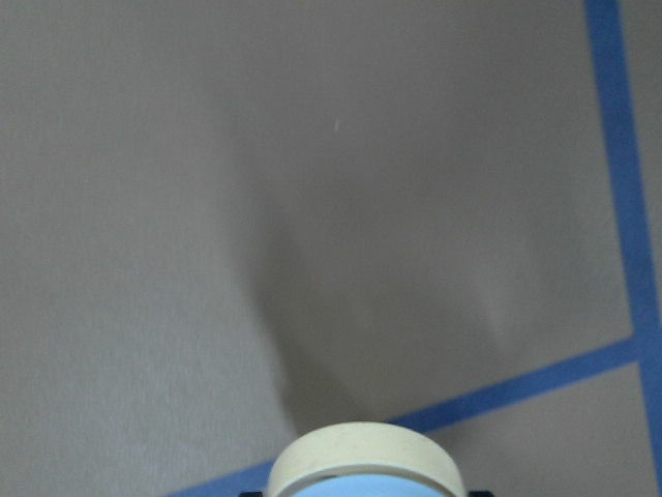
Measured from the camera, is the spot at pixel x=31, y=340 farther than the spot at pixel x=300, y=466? yes
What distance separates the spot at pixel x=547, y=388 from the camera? 0.178 m
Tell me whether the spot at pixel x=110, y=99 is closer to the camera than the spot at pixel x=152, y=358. yes
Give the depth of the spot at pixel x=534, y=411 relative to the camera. 0.181 m
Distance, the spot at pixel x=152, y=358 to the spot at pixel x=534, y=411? 0.143 m
